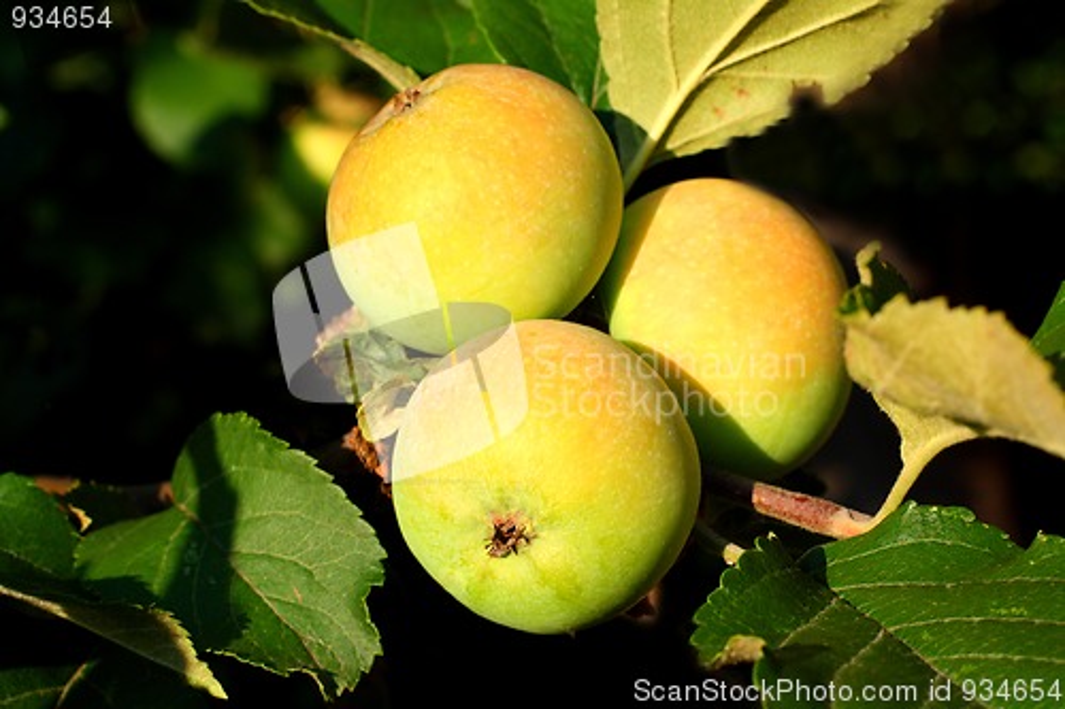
### How far away does the apple at (546, 475) sit from the point where this was shot? A rough figure will do.
Looks like 372mm.

### Planning a pinch grasp on the green leaf at (252, 556): how wide is it? A rough figure will do.
Close to 58mm.

### For my lab report, what is the width of the cluster of apple at (554, 390)? A rough figure will do.
It's about 108mm across.

### Looking at this photo, what's the depth of the green leaf at (252, 556)? A rough figure will do.
The camera is 409mm from the green leaf at (252, 556).

### Estimate the apple at (546, 475)'s real width, not how big it looks in the image. A rough figure will do.
Somewhere near 60mm.

### Estimate how far the green leaf at (252, 556) lies from the apple at (546, 475) in the physical scene. A rough figure will do.
Looks like 74mm.

